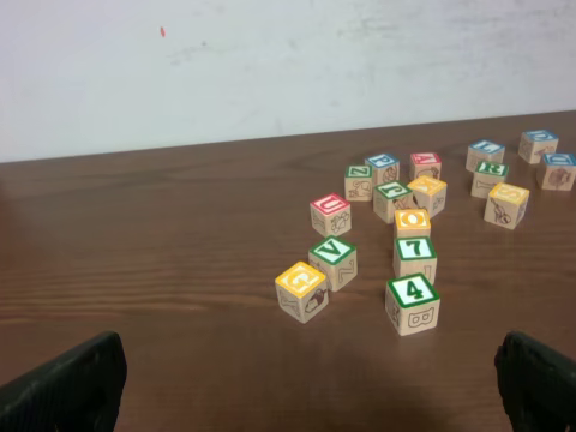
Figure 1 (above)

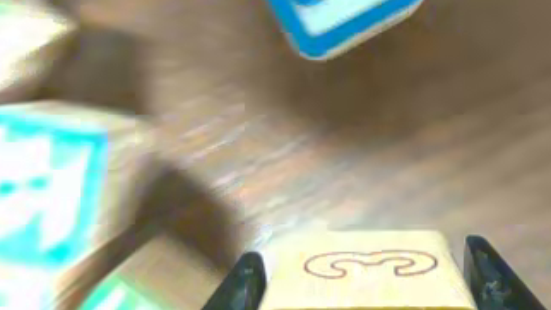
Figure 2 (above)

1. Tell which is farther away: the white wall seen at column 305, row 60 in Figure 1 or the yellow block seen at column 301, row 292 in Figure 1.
the white wall
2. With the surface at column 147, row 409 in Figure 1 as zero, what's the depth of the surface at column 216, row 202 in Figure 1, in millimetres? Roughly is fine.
213 mm
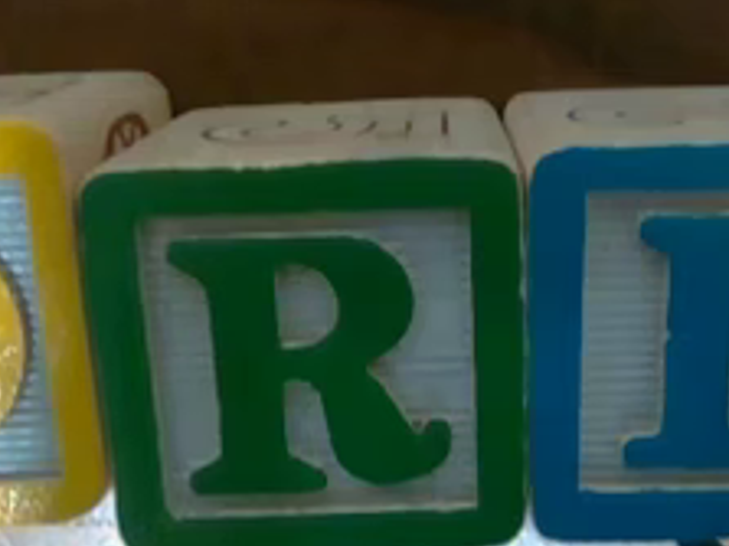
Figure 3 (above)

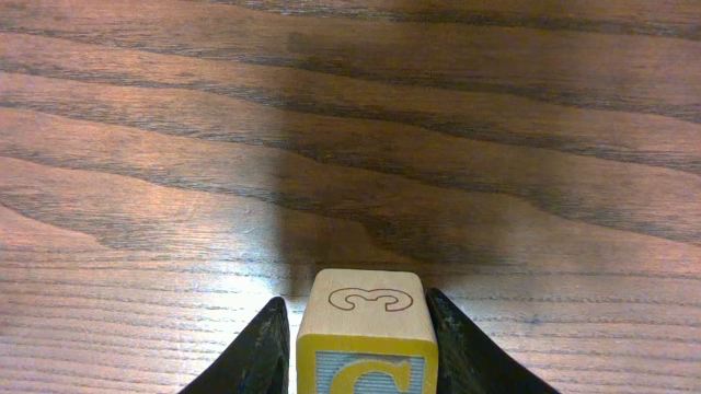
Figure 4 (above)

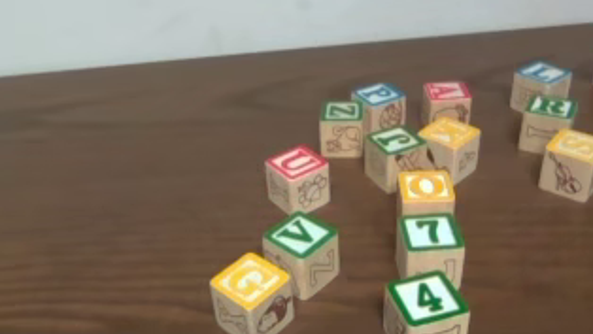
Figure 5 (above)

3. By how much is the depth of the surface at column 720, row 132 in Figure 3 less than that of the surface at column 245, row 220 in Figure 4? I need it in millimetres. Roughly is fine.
28 mm
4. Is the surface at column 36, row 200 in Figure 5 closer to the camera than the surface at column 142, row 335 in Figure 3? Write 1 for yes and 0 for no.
0
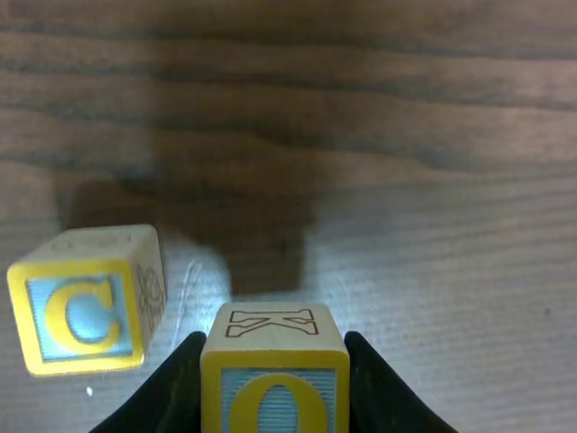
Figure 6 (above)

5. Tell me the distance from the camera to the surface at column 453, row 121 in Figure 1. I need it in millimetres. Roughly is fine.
590 mm
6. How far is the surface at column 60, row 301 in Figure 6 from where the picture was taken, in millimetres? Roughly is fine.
91 mm
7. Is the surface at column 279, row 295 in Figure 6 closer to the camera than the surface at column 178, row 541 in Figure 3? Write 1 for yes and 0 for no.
0
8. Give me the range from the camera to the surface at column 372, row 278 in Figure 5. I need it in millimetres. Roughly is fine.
341 mm
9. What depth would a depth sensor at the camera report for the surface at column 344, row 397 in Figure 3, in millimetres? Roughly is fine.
75 mm
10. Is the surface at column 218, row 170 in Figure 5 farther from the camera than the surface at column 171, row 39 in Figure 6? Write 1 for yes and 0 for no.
1
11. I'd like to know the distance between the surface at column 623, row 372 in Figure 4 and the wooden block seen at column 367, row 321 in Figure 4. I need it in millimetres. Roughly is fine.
84 mm
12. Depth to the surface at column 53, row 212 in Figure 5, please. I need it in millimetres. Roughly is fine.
410 mm
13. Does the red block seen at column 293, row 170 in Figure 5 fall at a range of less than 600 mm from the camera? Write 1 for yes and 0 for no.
1
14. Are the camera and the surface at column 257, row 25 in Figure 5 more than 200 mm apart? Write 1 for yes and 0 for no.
1
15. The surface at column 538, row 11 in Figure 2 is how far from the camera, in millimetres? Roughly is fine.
135 mm
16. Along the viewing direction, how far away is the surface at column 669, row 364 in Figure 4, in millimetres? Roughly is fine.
101 mm
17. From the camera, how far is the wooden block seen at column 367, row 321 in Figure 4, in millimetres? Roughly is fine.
77 mm
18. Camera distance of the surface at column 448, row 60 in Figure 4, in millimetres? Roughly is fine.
87 mm
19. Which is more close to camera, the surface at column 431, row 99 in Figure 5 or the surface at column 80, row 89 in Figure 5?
the surface at column 431, row 99 in Figure 5
